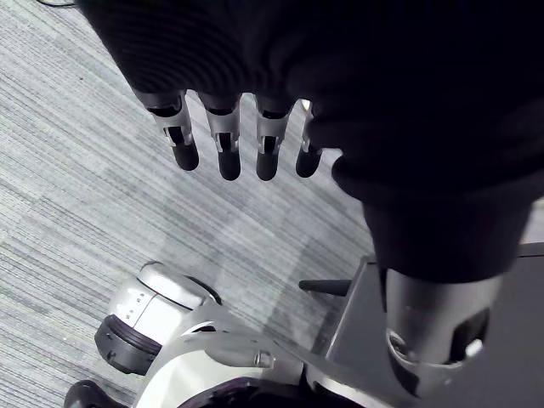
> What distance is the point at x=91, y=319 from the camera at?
53.2 cm
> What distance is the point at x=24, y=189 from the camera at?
50.8 cm
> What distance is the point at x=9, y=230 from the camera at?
49.2 cm
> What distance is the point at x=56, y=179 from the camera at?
53.2 cm
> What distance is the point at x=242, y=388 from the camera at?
11.8 cm
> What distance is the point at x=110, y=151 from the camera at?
57.5 cm
